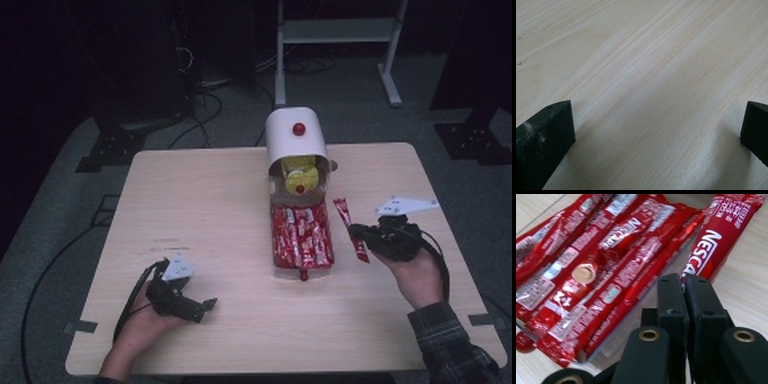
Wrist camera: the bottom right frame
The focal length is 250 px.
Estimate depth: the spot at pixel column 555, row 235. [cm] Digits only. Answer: 19
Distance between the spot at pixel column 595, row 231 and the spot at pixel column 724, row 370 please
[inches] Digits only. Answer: 6
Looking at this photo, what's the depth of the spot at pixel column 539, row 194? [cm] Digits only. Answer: 34
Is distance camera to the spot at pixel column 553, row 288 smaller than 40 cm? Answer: Yep.
